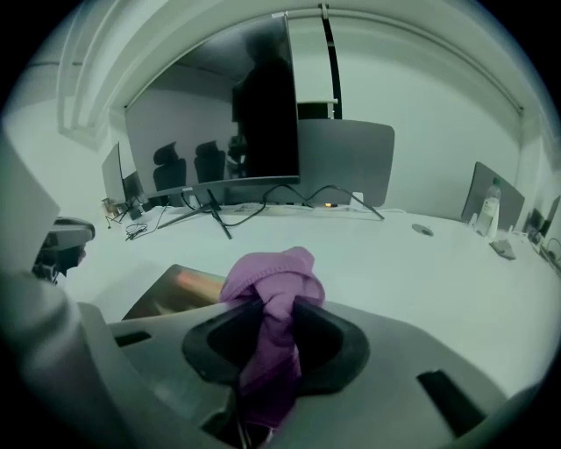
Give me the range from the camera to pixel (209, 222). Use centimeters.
Roughly 37.0 centimeters.
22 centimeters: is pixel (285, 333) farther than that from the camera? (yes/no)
No.
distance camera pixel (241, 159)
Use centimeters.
Roughly 24.6 centimeters.
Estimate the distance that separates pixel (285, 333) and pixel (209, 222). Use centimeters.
Roughly 36.9 centimeters.
